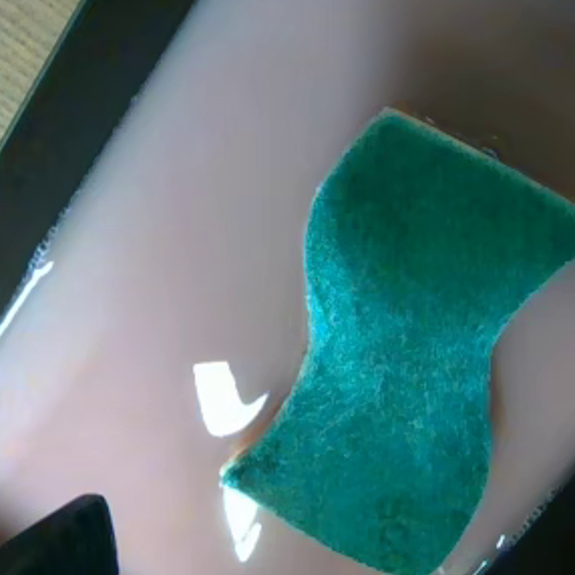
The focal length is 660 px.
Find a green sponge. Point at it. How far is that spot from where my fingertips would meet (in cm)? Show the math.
Where the fingertips would meet: at (353, 534), depth ~ 9.5 cm
Green sponge: at (415, 374), depth ~ 17.5 cm
Ahead = object depth - fingertip depth = 17.5 - 9.5 = 8.0 cm
Right of the fingertips ~ 1.6 cm
Down from the fingertips ~ -1.5 cm
Distance = sqrt(ahead**2 + right**2 + down**2) = sqrt(8.0**2 + 1.6**2 + (-1.5)**2) = 8.3 cm
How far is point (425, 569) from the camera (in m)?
0.188
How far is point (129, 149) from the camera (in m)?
0.191
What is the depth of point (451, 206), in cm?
16.2
